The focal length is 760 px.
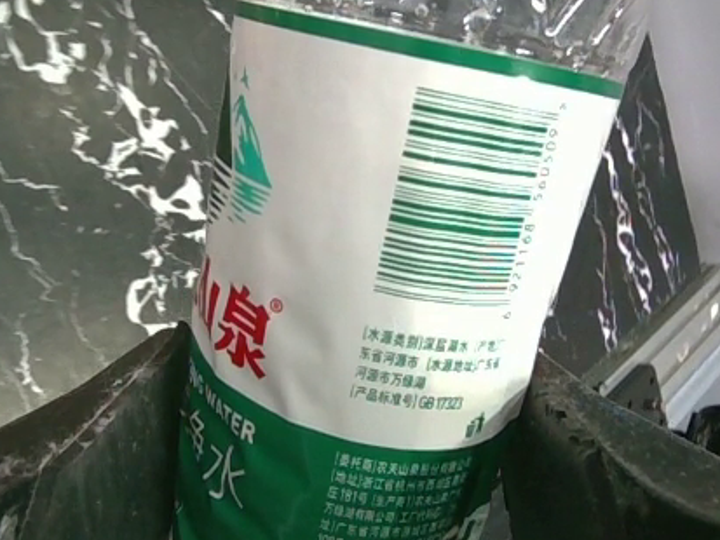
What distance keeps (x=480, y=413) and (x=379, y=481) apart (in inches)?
0.68

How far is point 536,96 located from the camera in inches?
3.63

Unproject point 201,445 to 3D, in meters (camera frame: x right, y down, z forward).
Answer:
(-0.024, 0.027, 0.116)

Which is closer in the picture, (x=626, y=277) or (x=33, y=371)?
(x=33, y=371)

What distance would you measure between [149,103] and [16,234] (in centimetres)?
8.6

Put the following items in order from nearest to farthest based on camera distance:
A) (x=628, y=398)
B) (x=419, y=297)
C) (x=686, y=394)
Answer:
(x=419, y=297)
(x=628, y=398)
(x=686, y=394)

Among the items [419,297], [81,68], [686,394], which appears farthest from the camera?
[686,394]

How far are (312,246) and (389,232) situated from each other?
1.0 centimetres

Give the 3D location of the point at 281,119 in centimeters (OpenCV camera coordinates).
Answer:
(-1.0, -1.9, 9.7)

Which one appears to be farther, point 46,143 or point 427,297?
point 46,143

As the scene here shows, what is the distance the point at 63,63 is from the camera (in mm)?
321

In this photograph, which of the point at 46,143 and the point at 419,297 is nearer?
the point at 419,297

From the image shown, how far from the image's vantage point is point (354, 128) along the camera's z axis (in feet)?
0.304

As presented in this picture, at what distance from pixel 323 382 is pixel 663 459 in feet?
0.141

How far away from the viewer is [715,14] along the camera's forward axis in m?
0.657

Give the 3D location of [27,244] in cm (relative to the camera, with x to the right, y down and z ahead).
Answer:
(-13.8, -1.1, 31.1)

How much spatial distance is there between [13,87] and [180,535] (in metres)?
0.249

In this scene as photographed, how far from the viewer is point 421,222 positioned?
95 mm

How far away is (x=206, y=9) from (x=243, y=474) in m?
0.309

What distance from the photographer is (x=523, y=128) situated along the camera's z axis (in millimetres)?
93

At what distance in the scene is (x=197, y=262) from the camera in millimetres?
364

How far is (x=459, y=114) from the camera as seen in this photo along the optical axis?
0.299 ft

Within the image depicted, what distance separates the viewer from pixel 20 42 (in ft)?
1.014
